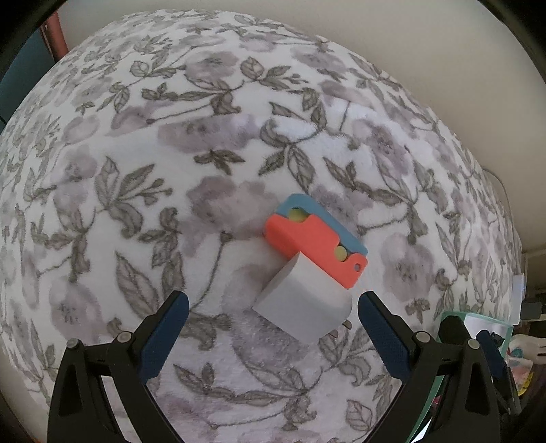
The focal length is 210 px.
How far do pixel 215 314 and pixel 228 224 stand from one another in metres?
0.061

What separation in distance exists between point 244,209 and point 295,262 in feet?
0.193

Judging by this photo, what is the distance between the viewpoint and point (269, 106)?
0.166m

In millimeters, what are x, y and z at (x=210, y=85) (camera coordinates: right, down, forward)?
(-61, -149, 164)

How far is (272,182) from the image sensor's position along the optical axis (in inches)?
5.99

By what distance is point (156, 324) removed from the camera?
74 mm

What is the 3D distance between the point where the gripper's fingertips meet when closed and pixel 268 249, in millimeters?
27

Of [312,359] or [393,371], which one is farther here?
[312,359]

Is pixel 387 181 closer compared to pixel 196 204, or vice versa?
pixel 196 204

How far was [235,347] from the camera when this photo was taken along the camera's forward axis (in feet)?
0.411

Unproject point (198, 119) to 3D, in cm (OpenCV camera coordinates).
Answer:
(-5.7, -8.9, 13.7)

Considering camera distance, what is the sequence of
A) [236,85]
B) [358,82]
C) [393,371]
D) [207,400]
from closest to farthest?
[393,371]
[207,400]
[236,85]
[358,82]

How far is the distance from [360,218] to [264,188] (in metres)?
0.080

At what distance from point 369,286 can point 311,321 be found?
0.069m

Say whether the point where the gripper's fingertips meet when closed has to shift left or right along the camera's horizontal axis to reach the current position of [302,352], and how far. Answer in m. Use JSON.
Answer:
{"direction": "right", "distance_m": 0.022}

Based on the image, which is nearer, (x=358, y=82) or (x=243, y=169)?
(x=243, y=169)

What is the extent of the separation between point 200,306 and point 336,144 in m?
0.164

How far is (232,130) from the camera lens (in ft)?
0.479

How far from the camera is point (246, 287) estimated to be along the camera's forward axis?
13.5 cm

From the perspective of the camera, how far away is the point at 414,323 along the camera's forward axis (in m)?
0.150

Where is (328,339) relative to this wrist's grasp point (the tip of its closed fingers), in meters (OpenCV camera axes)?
(0.041, 0.043, 0.005)

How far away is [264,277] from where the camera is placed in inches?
5.43

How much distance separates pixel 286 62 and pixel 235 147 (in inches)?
5.82

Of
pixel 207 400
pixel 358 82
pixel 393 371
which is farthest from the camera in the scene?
pixel 358 82

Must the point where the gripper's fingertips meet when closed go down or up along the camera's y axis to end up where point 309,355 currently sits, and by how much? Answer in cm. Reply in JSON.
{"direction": "down", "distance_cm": 5.3}

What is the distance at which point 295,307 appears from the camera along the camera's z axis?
10.7 centimetres

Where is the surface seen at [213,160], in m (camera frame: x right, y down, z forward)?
(-0.044, -0.056, 0.148)
